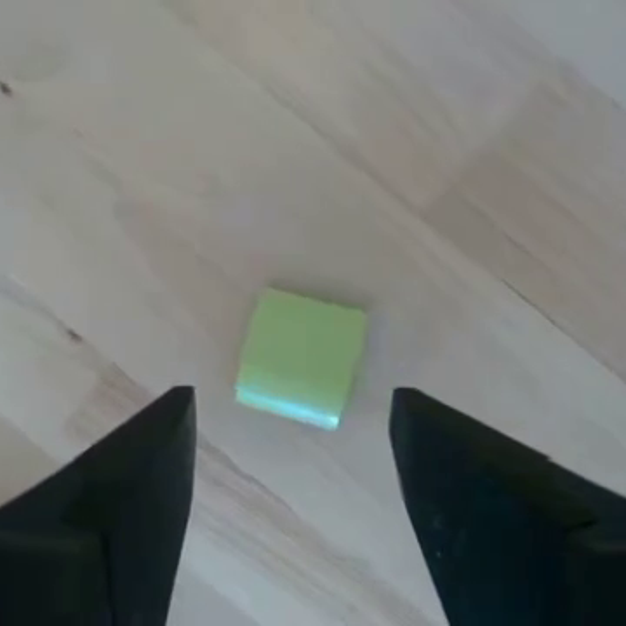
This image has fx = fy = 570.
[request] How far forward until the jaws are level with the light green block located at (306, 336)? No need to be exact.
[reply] ~5 centimeters
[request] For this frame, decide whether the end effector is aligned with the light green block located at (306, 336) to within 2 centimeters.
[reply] yes
